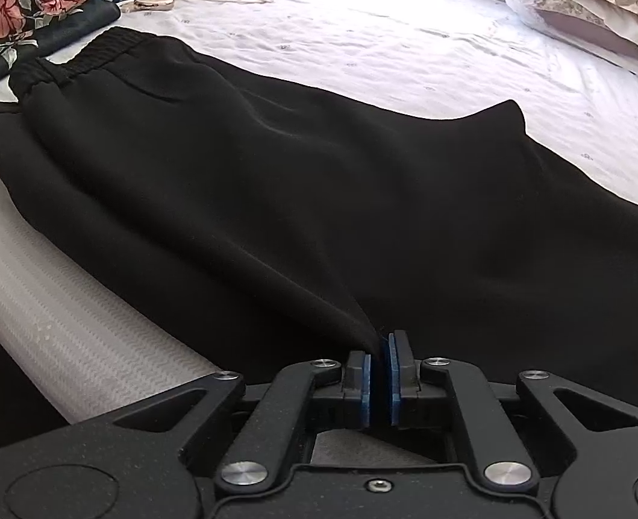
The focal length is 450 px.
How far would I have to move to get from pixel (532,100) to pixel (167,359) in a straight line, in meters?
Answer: 0.489
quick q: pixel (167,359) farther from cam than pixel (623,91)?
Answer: No
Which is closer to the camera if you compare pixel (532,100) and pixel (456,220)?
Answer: pixel (456,220)
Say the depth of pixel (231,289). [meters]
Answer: 0.172
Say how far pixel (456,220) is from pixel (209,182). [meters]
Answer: 0.128
